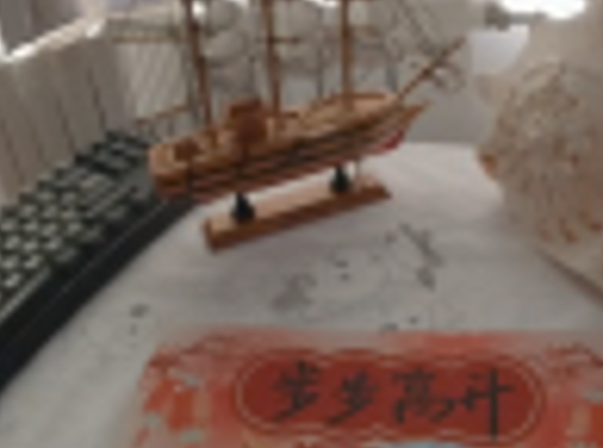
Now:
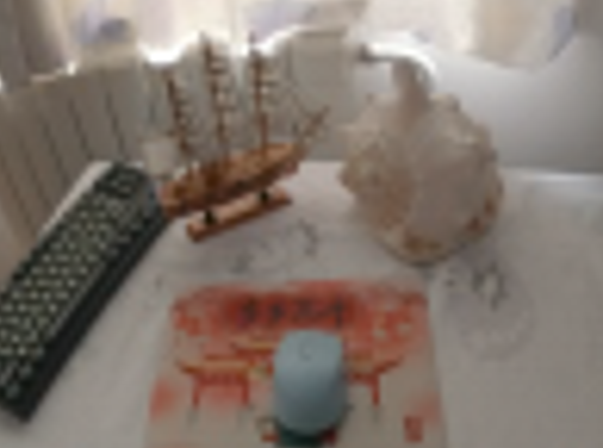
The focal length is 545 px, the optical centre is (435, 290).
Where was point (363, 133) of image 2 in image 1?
[527, 72]
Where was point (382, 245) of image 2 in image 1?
[562, 272]
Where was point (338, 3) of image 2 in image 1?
out of view
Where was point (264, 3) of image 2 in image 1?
out of view
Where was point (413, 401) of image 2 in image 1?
out of view
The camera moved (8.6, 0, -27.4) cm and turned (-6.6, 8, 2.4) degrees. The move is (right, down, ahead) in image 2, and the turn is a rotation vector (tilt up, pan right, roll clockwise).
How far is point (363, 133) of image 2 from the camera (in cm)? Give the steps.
Match in image 1: (527, 72)
Lens distortion: too large to triangulate
Depth by eye ≈ 56.9 cm
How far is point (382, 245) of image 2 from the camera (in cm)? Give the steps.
Match in image 1: (562, 272)
Lens distortion: small
Corrected for the turn = (562, 272) rotated by (6.6, -8, -2.4) degrees = (483, 206)
Shift in x = 483 − 382 = 101 px
Pixels from centre = 483 − 435 = 48 px
Depth = (focal length × move right − pixels from centre × move ahead) / shift = (545 × 8.6 − 48 × (-27.4)) / 101 = (4687 − (-1315.2)) / 101 = 6002.2 / 101 = 59.4 cm
